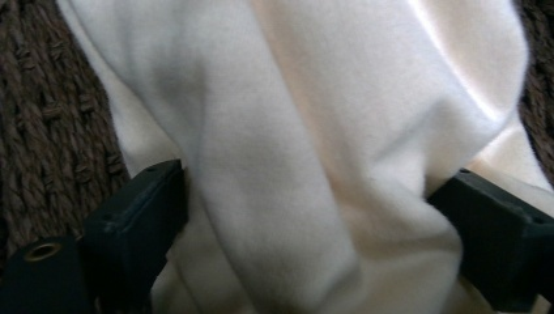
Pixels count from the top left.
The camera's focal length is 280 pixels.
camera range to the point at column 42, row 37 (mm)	117
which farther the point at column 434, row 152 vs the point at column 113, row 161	point at column 113, row 161
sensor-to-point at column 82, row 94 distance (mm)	116
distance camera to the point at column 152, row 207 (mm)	71
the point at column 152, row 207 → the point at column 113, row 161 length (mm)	55
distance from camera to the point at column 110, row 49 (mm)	90
